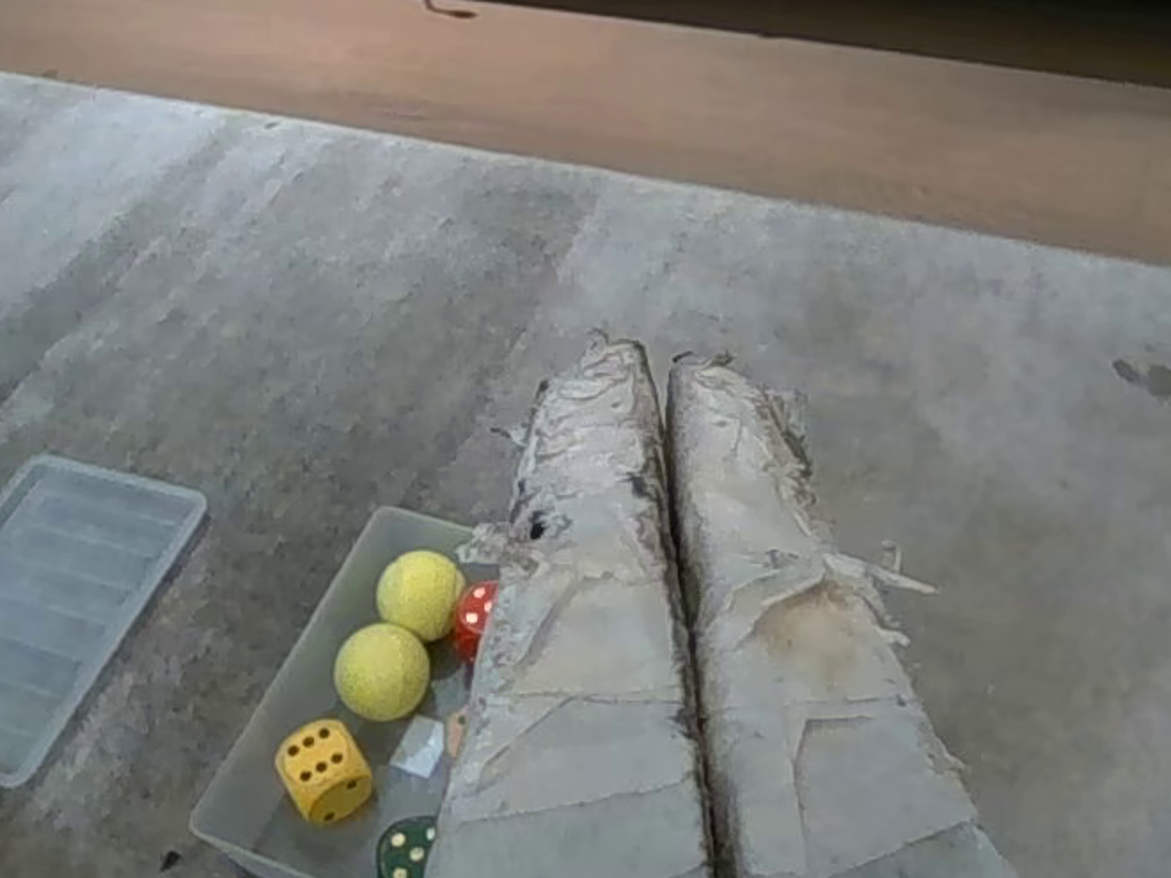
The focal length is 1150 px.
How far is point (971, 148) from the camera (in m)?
1.210
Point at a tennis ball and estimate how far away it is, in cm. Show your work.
Location: (385, 658)
Opposite edges: (382, 623), (382, 721)
Span in pixels = 721 - 623 = 98 px
Actual span ≈ 6.6 cm
Depth = focal length * actual span / span in pixels = 1150 * 6.6 / 98 = 77.4 cm
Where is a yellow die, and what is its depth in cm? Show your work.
Location: (322, 765)
Opposite edges: (302, 727), (346, 816)
Span in pixels = sqrt((346 - 302)^2 + (816 - 727)^2) = 99 px
Actual span ≈ 6.5 cm
Depth = focal length * actual span / span in pixels = 1150 * 6.5 / 99 = 75.5 cm
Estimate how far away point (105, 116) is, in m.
1.400
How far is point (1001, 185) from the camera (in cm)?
116.4
